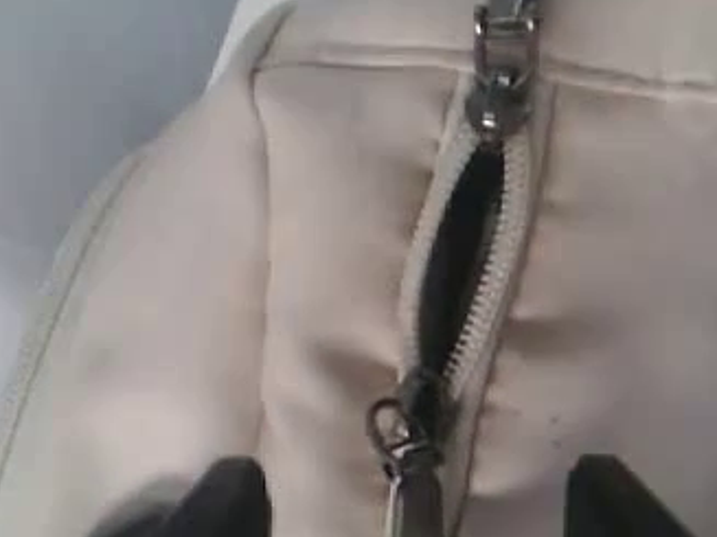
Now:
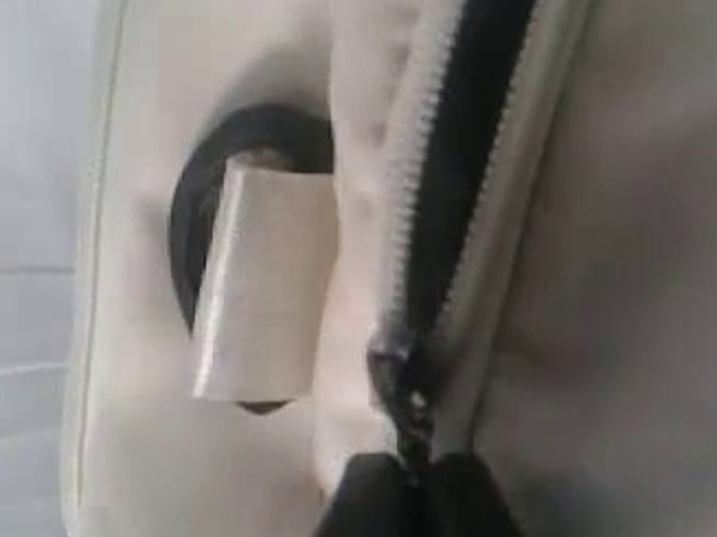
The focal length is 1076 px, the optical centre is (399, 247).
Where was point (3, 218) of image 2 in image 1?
out of view
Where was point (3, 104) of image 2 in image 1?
out of view
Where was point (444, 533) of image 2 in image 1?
on the gripper
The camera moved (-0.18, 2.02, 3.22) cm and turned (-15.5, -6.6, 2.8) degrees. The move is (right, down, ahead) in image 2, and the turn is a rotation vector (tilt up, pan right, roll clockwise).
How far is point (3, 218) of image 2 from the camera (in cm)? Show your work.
Match in image 1: out of view, so can't triangulate
Depth by eye ≈ 46.0 cm
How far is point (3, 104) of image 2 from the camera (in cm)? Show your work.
Match in image 1: out of view, so can't triangulate
Depth by eye ≈ 44.0 cm
